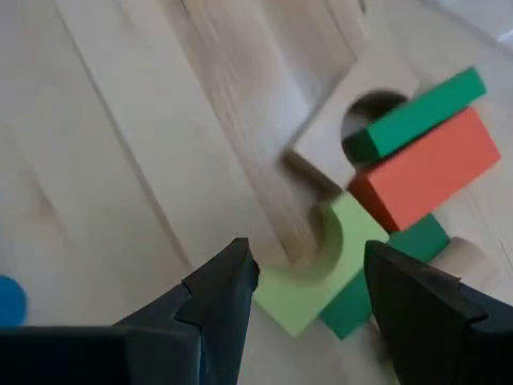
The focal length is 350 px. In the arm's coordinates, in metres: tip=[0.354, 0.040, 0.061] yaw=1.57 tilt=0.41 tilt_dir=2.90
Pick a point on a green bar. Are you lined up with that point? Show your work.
Green bar: at (418, 112)
Where the gripper would land: (287, 235)
Offset right in the image ≈ 0.055 m
Offset up in the image ≈ 0.056 m
Image right, in the arm's axes = (cos(yaw), sin(yaw)) = (cos(1.57), sin(1.57)) = (0.001, 1.000)
Image up, in the arm's axes = (-sin(yaw), cos(yaw)) = (-1.000, 0.001)
Move = offset right * image right + offset up * image up = 0.055 * (0.001, 1.000) + 0.056 * (-1.000, 0.001) = (-0.056, 0.055) m
Target = tip + move = (0.354, 0.040) + (-0.056, 0.055) = (0.298, 0.095) m
Length of the move = sqrt((-0.056)^2 + 0.055^2) = 0.078 m
Lined up (within 0.02 m)? 0.078 >= 0.02, so no
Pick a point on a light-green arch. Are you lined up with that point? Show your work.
Light-green arch: at (312, 280)
Where the gripper would land: (287, 235)
Offset right in the image ≈ 0.009 m
Offset up in the image ≈ -0.018 m
Image right, in the arm's axes = (cos(yaw), sin(yaw)) = (cos(1.57), sin(1.57)) = (0.001, 1.000)
Image up, in the arm's axes = (-sin(yaw), cos(yaw)) = (-1.000, 0.001)
Move = offset right * image right + offset up * image up = 0.009 * (0.001, 1.000) + (-0.018) * (-1.000, 0.001) = (0.018, 0.009) m
Target = tip + move = (0.354, 0.040) + (0.018, 0.009) = (0.372, 0.049) m
Length of the move = sqrt(0.018^2 + 0.009^2) = 0.02012 m
Lined up (within 0.02 m)? 0.02012 >= 0.02, so no
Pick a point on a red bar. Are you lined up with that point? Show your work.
Red bar: at (423, 169)
Where the gripper would land: (287, 235)
Offset right in the image ≈ 0.057 m
Offset up in the image ≈ 0.031 m
Image right, in the arm's axes = (cos(yaw), sin(yaw)) = (cos(1.57), sin(1.57)) = (0.001, 1.000)
Image up, in the arm's axes = (-sin(yaw), cos(yaw)) = (-1.000, 0.001)
Move = offset right * image right + offset up * image up = 0.057 * (0.001, 1.000) + 0.031 * (-1.000, 0.001) = (-0.031, 0.057) m
Target = tip + move = (0.354, 0.040) + (-0.031, 0.057) = (0.323, 0.097) m
Length of the move = sqrt((-0.031)^2 + 0.057^2) = 0.065 m
Lined up (within 0.02 m)? 0.065 >= 0.02, so no
